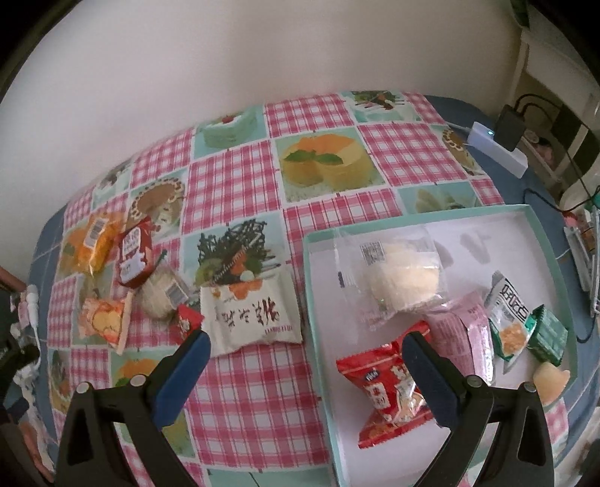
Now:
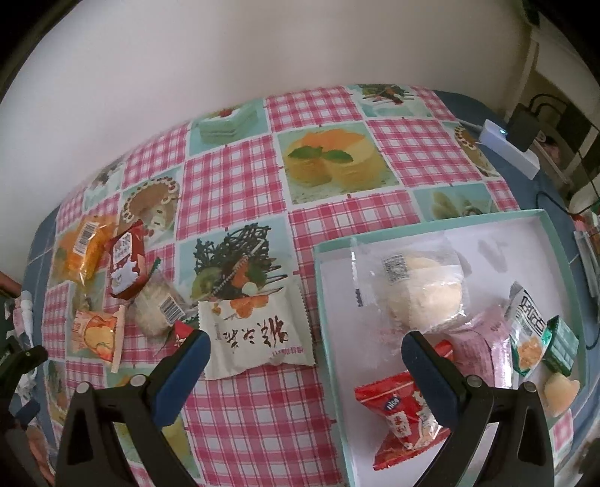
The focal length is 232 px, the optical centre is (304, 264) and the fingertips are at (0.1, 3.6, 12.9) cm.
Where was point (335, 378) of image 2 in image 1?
[320, 353]
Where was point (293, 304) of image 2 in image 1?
[285, 288]
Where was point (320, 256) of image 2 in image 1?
[309, 246]
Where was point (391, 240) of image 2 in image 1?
[374, 232]
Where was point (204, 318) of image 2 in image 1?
[205, 302]
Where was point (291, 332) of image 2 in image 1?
[281, 312]
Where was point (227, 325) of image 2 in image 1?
[225, 306]
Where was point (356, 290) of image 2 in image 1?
[338, 273]
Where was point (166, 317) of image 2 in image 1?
[170, 300]
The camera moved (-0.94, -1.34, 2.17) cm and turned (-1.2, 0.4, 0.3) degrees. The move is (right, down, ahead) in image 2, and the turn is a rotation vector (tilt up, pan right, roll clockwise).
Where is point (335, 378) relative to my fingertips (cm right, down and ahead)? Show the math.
Match in image 1: (320, 353)
Lens distortion: too large to triangulate
Estimated depth ≈ 14.1 cm
Right of the camera ≈ 2.1 cm
Down from the camera ≈ 7.7 cm
From the fingertips = (right, down, depth) - fingertips = (2.1, 7.7, 14.1) - (0.1, 3.6, 12.9) = (2.0, 4.1, 1.2) cm
Between the fingers? no
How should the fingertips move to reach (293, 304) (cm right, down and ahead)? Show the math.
Match in image 1: (285, 288)
Lens distortion: small
With the camera's turn undone = (285, 288) rotated by (1.2, -0.4, -0.3) degrees = (284, 283)
Disparity in y = 283 - 304 = -21 px
Pixels from centre = 283 - 264 = 19 px
Depth = (focal length × move down - pixels from centre × move ahead) / disparity = (232 × (-1.34) - 19 × 2.17) / (-21) = (-310.88 - 41.23) / (-21) = -352.11 / (-21) = 16.8 cm
Right of the camera = (x - centre x) × depth / focal length = (293 - 304) × 16.8 / 232 = -0.8 cm
Down from the camera = (y - centre y) × depth / focal length = (304 - 264) × 16.8 / 232 = 2.9 cm
From the fingertips = (right, down, depth) - fingertips = (-0.8, 2.9, 16.8) - (0.1, 3.6, 12.9) = (-0.9, -0.7, 3.9) cm
Between the fingers? no
